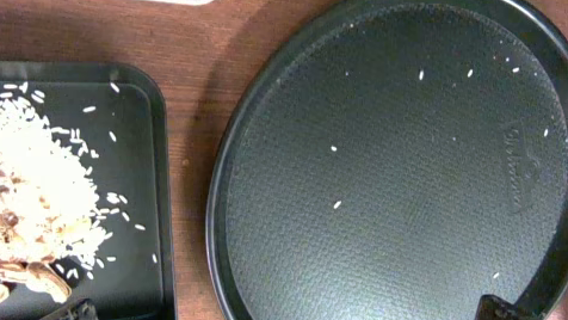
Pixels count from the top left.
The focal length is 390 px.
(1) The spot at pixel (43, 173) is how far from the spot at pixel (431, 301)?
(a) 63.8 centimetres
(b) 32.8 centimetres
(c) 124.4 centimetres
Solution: b
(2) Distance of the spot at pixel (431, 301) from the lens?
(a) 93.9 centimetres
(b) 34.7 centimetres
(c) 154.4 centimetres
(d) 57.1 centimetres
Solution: b
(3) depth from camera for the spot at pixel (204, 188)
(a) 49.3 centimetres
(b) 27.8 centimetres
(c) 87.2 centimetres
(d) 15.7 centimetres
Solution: b
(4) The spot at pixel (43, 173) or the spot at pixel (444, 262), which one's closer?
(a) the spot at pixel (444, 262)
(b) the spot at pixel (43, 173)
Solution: b
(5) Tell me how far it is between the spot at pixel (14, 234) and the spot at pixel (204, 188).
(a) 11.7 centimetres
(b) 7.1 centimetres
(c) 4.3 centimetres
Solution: a
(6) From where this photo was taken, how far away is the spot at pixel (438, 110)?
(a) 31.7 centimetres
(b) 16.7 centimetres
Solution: a
